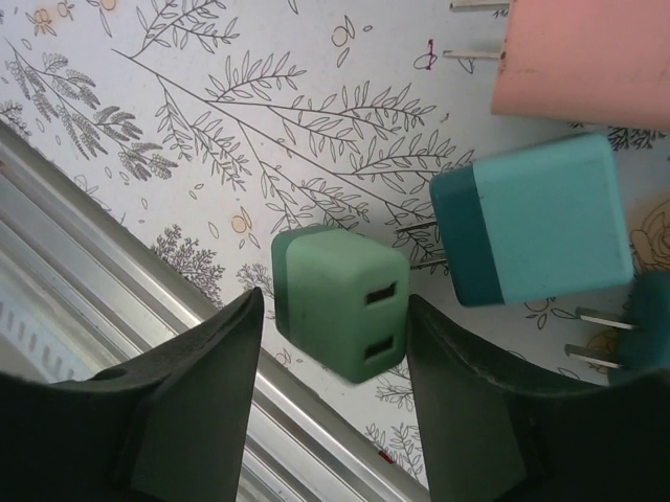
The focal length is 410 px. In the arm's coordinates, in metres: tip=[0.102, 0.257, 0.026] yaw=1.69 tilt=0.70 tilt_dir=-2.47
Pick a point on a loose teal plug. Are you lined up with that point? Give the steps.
Loose teal plug: pixel (540, 219)
Where the gripper would land, going straight down: (332, 302)
Error right in the picture ≈ 0.063 m
Error up in the picture ≈ 0.039 m
Picture right, in the arm's axes = (cos(yaw), sin(yaw)) = (cos(1.69), sin(1.69)) = (-0.119, 0.993)
Picture up, in the arm's axes = (-sin(yaw), cos(yaw)) = (-0.993, -0.119)
Move = error right × picture right + error up × picture up = 0.063 × (-0.119, 0.993) + 0.039 × (-0.993, -0.119) = (-0.046, 0.058) m
New position = tip + move = (0.102, 0.257) + (-0.046, 0.058) = (0.056, 0.315) m
Distance to move = √((-0.046)² + 0.058²) = 0.074 m
Lined up (within 0.02 m)? 0.074 ≥ 0.02, so no
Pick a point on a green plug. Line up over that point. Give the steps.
Green plug: pixel (340, 302)
Where the gripper would land, going straight down: (332, 302)
Error right in the picture ≈ 0.014 m
Error up in the picture ≈ 0.012 m
Picture right, in the arm's axes = (cos(yaw), sin(yaw)) = (cos(1.69), sin(1.69)) = (-0.119, 0.993)
Picture up, in the arm's axes = (-sin(yaw), cos(yaw)) = (-0.993, -0.119)
Move = error right × picture right + error up × picture up = 0.014 × (-0.119, 0.993) + 0.012 × (-0.993, -0.119) = (-0.014, 0.012) m
New position = tip + move = (0.102, 0.257) + (-0.014, 0.012) = (0.088, 0.269) m
Distance to move = √((-0.014)² + 0.012²) = 0.018 m
Lined up to begin with (within 0.02 m)? 0.018 < 0.02, so yes
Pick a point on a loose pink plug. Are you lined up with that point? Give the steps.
Loose pink plug: pixel (586, 59)
Where the gripper would land, going straight down: (332, 302)
Error right in the picture ≈ 0.068 m
Error up in the picture ≈ 0.075 m
Picture right, in the arm's axes = (cos(yaw), sin(yaw)) = (cos(1.69), sin(1.69)) = (-0.119, 0.993)
Picture up, in the arm's axes = (-sin(yaw), cos(yaw)) = (-0.993, -0.119)
Move = error right × picture right + error up × picture up = 0.068 × (-0.119, 0.993) + 0.075 × (-0.993, -0.119) = (-0.083, 0.059) m
New position = tip + move = (0.102, 0.257) + (-0.083, 0.059) = (0.019, 0.316) m
Distance to move = √((-0.083)² + 0.059²) = 0.102 m
Lined up (within 0.02 m)? 0.102 ≥ 0.02, so no
